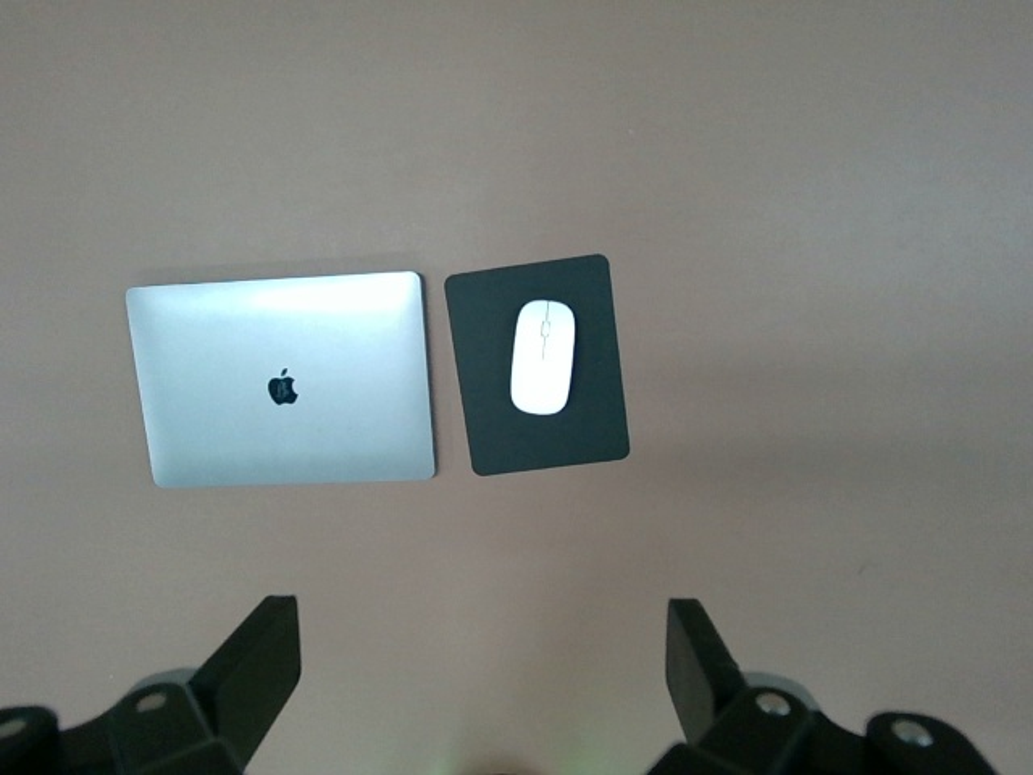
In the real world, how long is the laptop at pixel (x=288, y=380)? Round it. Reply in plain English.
The actual length of the laptop at pixel (x=288, y=380) is close to 0.30 m.
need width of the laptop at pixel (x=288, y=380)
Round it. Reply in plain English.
The laptop at pixel (x=288, y=380) is approximately 0.21 m in width.
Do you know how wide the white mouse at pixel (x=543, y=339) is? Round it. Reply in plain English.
Width-wise, the white mouse at pixel (x=543, y=339) comes in at 0.06 m.
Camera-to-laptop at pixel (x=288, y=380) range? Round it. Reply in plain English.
The distance between the lens and the laptop at pixel (x=288, y=380) is 0.64 m.
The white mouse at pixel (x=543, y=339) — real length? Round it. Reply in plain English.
Based on the photo, the length of the white mouse at pixel (x=543, y=339) is estimated at 0.11 m.
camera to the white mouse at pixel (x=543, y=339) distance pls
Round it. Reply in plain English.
Along the camera's viewing axis, the white mouse at pixel (x=543, y=339) is 0.61 m out.
